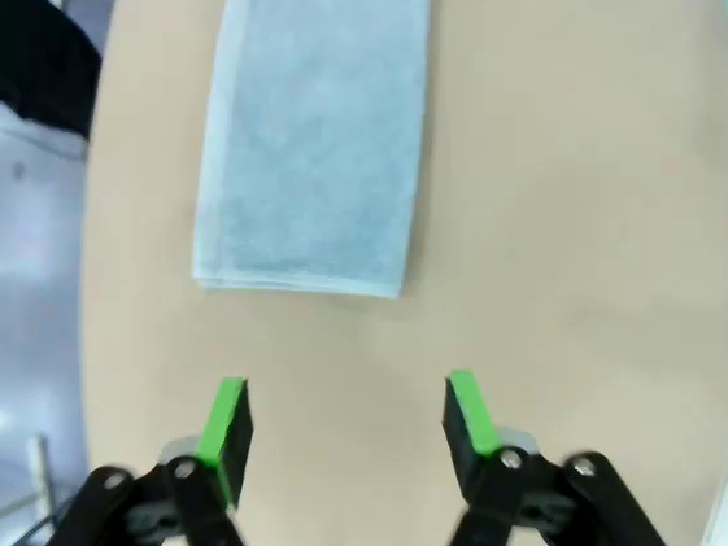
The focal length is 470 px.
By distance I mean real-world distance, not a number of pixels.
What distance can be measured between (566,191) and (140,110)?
1.216 ft

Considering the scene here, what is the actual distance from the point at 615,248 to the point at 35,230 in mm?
1888

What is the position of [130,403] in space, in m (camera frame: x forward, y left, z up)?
(0.391, 0.217, -0.123)

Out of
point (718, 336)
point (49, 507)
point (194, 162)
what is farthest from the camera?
point (49, 507)

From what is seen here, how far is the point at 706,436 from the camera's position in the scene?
11.64 inches

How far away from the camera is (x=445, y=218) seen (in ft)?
1.103

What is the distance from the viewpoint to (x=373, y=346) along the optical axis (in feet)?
1.141

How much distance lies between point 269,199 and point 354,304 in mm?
105

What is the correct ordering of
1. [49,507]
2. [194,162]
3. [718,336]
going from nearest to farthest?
1. [718,336]
2. [194,162]
3. [49,507]

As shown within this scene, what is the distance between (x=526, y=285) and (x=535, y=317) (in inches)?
0.93

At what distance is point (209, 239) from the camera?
0.371m

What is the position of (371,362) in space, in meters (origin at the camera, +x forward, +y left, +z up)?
(0.348, -0.006, -0.067)

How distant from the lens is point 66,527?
0.073m

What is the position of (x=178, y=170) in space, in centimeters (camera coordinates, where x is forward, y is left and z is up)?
(37.7, 15.9, 8.8)

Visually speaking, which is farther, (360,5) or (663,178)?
(360,5)

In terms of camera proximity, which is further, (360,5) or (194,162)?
(194,162)

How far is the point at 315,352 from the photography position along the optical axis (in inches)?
14.01

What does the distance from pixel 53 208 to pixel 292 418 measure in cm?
161.4

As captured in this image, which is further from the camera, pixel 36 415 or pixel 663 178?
pixel 36 415

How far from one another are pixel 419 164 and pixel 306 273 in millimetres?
117

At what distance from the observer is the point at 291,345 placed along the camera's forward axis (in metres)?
0.360

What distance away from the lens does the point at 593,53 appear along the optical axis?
0.310m

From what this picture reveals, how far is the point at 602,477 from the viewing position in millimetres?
91
